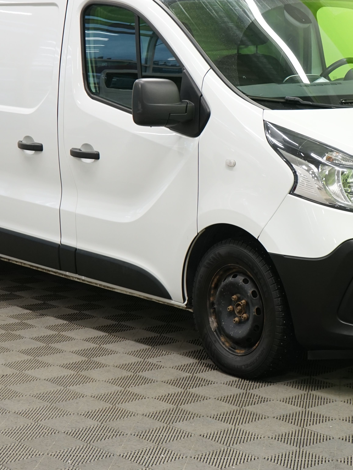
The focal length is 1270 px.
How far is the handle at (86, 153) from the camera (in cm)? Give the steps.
Opposite edges: (69, 152), (99, 154)
True size ≈ 16.1 cm
Size in pixels = √((99 - 69)² + (154 - 152)²) = 30 px
Depth = focal length × true size / size in pixels = 1270 × 16.1 / 30 = 681.6 cm
